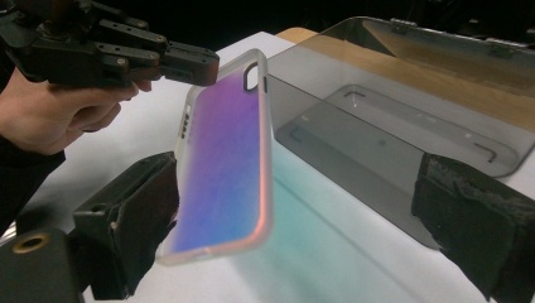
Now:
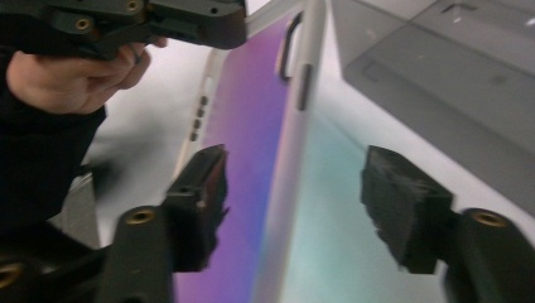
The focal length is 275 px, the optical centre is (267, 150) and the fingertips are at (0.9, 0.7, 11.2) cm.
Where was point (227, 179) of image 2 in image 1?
[178, 190]
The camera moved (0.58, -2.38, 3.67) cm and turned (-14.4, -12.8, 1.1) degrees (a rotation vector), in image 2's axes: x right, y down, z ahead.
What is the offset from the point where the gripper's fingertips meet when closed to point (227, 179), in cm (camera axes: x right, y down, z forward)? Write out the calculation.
In image 1: (178, 190)
Lens distortion: small
With the camera's turn undone = (178, 190) rotated by (14.4, 12.8, -1.1) degrees = (243, 121)
Parallax in y = 121 - 179 = -58 px
Pixels from centre = 121 - 150 = -29 px
Depth = (focal length * move down - pixels from centre * move ahead) / parallax = (275 * (-2.38) - (-29) * 3.67) / (-58) = (-654.5 - (-106.43)) / (-58) = -548.07 / (-58) = 9.4 cm
Right of the camera = (x - centre x) * depth / focal length = (227 - 267) * 9.4 / 275 = -1.4 cm
Down from the camera = (y - centre y) * depth / focal length = (179 - 150) * 9.4 / 275 = 1.0 cm
Offset = (right, down, depth) - fingertips = (-1.4, 1.0, 9.4) - (0.9, 0.7, 11.2) = (-2.3, 0.3, -1.8) cm
Between the fingers? maybe
